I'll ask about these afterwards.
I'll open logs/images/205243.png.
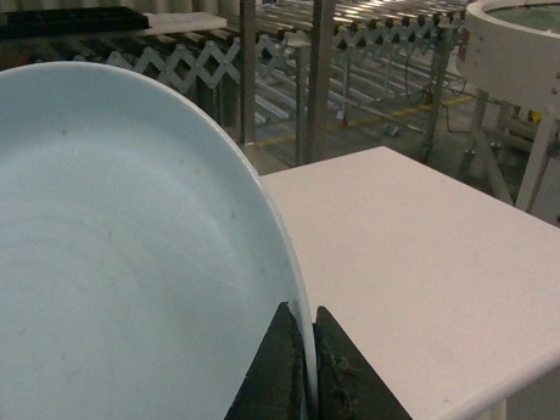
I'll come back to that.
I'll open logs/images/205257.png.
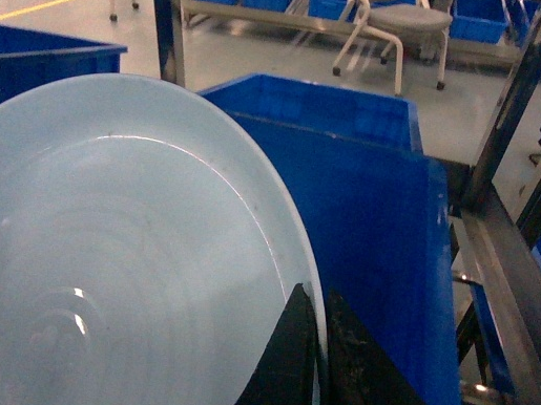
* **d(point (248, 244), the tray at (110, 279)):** 0.05 meters
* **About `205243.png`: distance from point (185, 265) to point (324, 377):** 0.05 meters
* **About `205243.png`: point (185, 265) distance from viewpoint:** 0.12 meters
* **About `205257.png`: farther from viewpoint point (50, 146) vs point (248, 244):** point (50, 146)
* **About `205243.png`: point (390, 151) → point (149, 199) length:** 0.86 meters
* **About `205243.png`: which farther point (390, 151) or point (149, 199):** point (390, 151)
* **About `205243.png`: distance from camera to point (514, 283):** 0.59 meters
